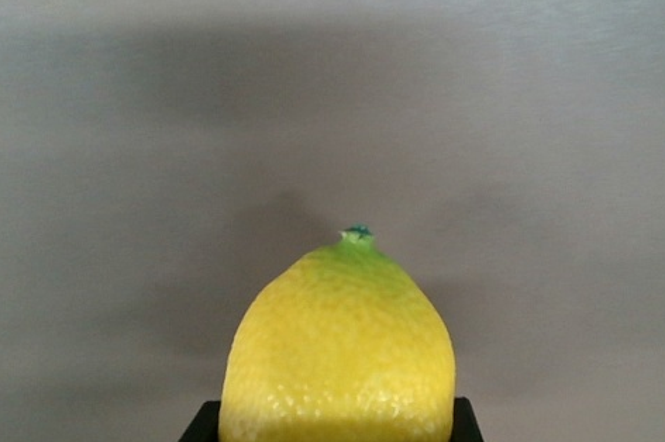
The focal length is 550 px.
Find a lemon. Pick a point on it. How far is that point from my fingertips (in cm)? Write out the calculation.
Where the fingertips would meet: pixel (336, 420), depth: about 16.4 cm
Lemon: pixel (336, 417), depth: about 11.6 cm
Ahead = object depth - fingertip depth = 11.6 - 16.4 = -4.8 cm
Right of the fingertips: about 0.3 cm
Down from the fingertips: about -1.8 cm
Distance = sqrt(ahead^2 + right^2 + down^2) = sqrt((-4.8)^2 + 0.3^2 + (-1.8)^2) = 5.1 cm
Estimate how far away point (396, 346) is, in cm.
12.5
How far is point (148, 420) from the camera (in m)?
0.22
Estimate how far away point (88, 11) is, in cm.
16.8
